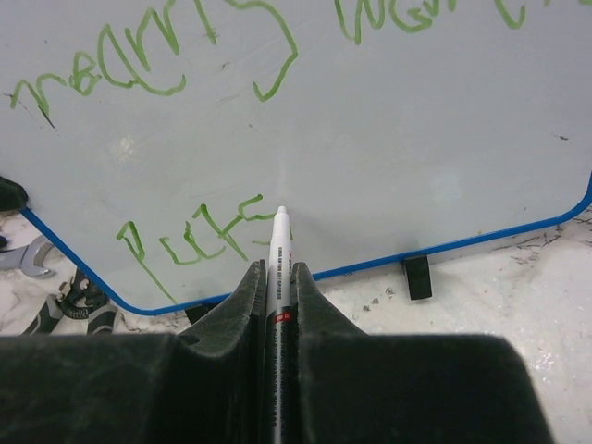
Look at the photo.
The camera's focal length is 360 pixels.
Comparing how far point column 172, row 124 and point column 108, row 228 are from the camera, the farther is point column 108, row 228.
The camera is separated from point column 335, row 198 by 20.0 cm.
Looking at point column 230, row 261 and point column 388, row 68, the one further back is point column 230, row 261.
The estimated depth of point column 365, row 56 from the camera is 15.4 cm.
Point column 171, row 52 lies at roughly 15.2 cm from the camera.
